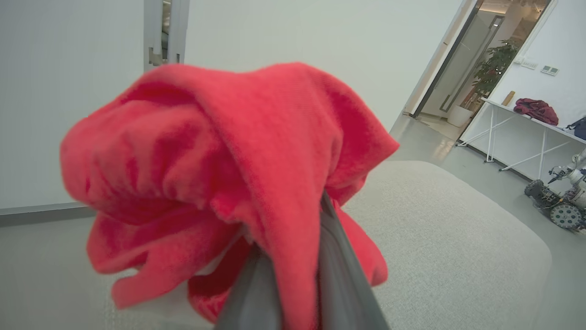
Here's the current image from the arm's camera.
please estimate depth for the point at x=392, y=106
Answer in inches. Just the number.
41.4
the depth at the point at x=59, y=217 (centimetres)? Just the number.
59.4
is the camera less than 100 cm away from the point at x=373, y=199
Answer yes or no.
Yes.
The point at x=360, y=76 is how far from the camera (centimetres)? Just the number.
84.5
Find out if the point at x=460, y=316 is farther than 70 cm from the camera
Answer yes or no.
No.
